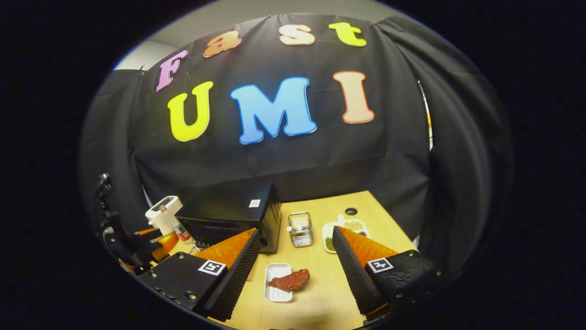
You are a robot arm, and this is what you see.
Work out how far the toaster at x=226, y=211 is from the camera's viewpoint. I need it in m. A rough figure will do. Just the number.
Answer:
0.37
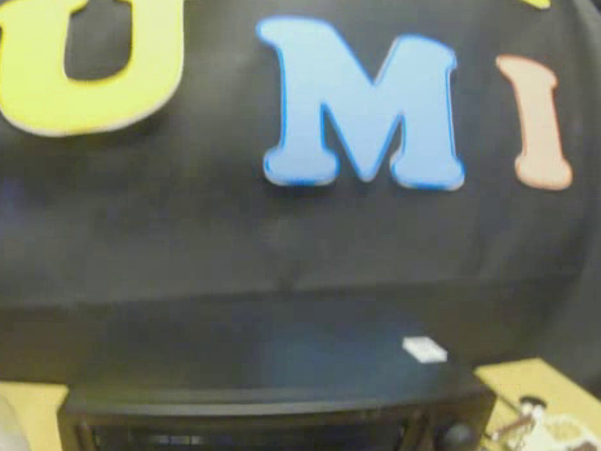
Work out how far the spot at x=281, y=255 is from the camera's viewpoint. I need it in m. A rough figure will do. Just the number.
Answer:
0.59
